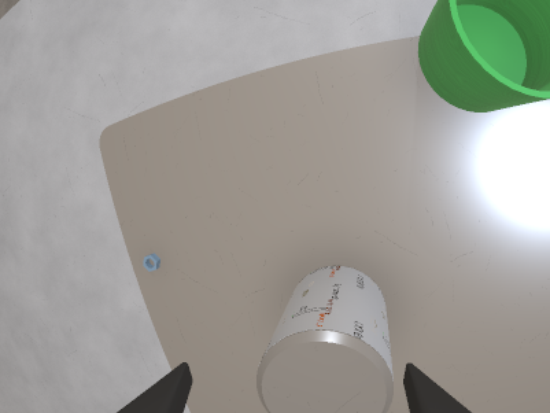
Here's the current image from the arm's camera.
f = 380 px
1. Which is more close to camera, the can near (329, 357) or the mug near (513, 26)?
the can
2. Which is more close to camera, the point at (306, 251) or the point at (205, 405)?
the point at (306, 251)
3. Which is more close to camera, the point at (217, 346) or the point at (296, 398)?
the point at (296, 398)
